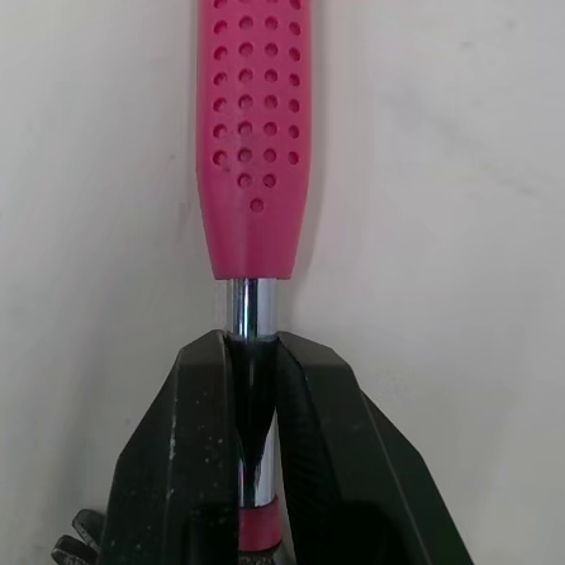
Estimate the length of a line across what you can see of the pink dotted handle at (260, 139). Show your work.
Actual size ≈ 2.1 cm
Edge pixels: (196, 139), (309, 139)
Size in the image = 309 - 196 = 113 px
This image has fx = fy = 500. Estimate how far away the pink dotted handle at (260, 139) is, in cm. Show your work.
Depth = focal length × actual size / size in the image = 500 × 2.1 / 113 = 9.3 cm
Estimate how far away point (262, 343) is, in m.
0.094
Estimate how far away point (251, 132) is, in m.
0.091
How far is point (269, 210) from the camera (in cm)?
9.3
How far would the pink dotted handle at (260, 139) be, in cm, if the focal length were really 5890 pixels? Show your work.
Depth = focal length × actual size / size in the image = 5890 × 2.1 / 113 = 109.5 cm
